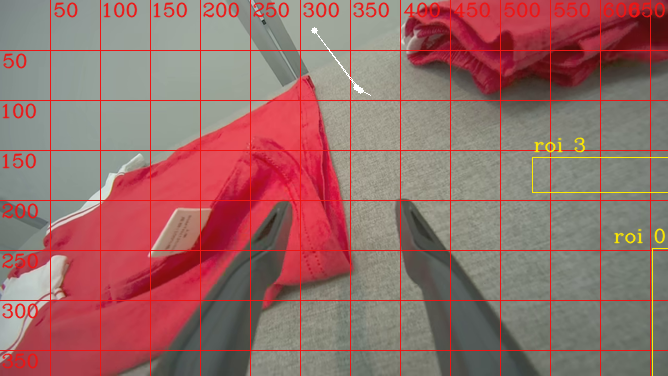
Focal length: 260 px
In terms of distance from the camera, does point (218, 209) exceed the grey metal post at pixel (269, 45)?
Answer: no
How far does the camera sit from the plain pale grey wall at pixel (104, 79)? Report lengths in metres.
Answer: 0.568m
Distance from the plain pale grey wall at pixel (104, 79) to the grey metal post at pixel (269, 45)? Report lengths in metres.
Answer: 0.387m
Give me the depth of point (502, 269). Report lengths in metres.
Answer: 0.107m
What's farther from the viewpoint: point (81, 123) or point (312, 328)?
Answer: point (81, 123)
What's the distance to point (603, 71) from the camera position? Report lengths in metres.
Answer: 0.140m
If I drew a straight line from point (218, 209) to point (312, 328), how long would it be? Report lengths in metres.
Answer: 0.090m
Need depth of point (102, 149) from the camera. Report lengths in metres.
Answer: 0.691m
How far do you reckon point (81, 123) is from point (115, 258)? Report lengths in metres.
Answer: 0.629m
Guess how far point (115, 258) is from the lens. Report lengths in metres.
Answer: 0.237m
